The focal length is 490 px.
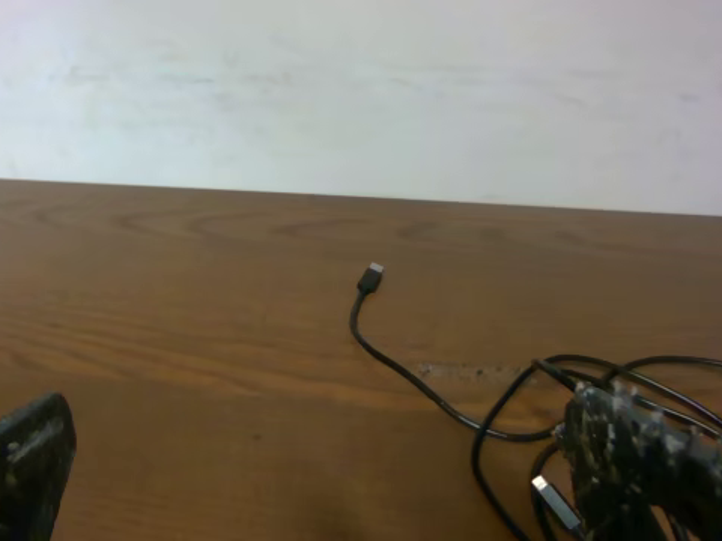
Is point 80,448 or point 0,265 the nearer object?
point 80,448

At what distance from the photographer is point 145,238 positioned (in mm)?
506

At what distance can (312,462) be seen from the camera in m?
0.284

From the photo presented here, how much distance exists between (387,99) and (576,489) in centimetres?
50.6

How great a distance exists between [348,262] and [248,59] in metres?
0.261

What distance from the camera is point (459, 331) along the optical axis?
15.59 inches

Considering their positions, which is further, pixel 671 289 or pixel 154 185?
pixel 154 185

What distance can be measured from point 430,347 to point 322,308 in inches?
3.74

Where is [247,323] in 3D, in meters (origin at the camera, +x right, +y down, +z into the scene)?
(-0.093, 0.043, 0.390)

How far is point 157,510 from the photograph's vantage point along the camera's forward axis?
252 millimetres

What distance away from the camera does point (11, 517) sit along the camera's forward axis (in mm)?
76

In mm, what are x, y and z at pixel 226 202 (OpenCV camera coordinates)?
(-166, -84, 585)

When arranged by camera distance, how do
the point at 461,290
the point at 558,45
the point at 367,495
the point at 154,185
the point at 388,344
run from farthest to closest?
the point at 154,185 → the point at 558,45 → the point at 461,290 → the point at 388,344 → the point at 367,495

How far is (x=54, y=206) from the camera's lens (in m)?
0.568

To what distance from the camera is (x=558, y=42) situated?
511 millimetres

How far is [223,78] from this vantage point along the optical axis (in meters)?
0.546

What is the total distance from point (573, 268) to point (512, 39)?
239 millimetres
